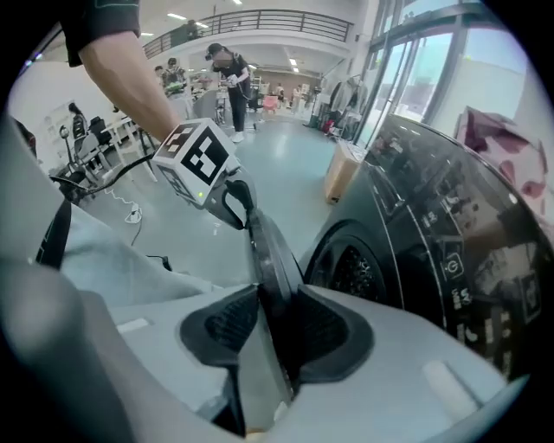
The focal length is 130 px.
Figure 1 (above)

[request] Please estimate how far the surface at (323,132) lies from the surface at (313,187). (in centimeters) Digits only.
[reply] 268
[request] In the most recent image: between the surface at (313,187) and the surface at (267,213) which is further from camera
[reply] surface at (313,187)
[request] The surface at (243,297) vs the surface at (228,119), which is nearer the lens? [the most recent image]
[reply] surface at (243,297)
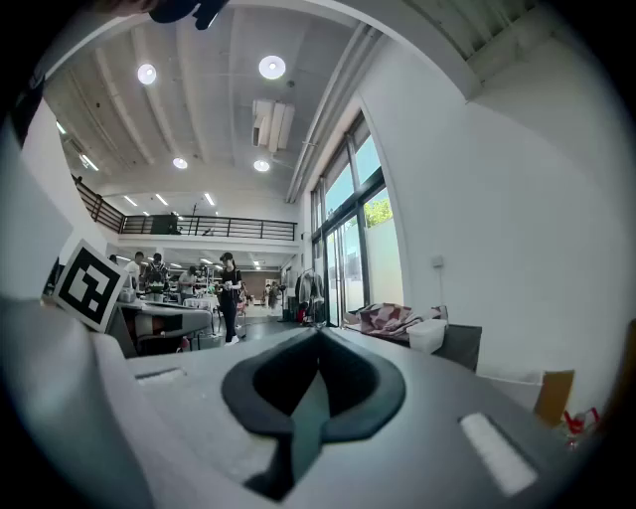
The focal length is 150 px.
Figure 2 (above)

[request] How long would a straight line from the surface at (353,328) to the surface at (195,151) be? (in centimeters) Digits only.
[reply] 649
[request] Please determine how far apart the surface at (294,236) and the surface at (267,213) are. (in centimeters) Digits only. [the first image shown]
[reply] 31
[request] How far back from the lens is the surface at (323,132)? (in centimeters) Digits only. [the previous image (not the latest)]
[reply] 298
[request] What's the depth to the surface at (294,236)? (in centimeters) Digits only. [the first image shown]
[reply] 100
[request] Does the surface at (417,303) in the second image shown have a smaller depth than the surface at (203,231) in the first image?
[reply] no
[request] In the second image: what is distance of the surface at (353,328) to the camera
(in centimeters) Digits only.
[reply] 78
